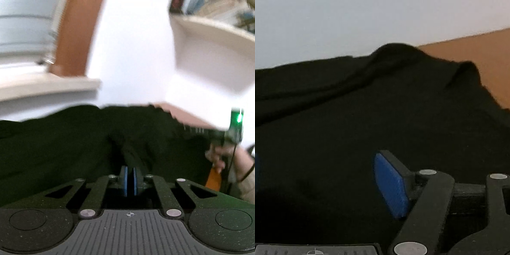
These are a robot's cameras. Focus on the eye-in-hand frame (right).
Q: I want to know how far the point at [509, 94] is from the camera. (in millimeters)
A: 306mm or so.
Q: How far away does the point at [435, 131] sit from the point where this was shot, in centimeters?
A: Around 25.0cm.
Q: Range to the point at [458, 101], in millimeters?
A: Somewhere near 285mm.
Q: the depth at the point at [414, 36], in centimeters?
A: I'd estimate 44.1cm.
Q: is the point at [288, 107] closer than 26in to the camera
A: Yes
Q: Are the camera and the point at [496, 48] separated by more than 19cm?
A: Yes
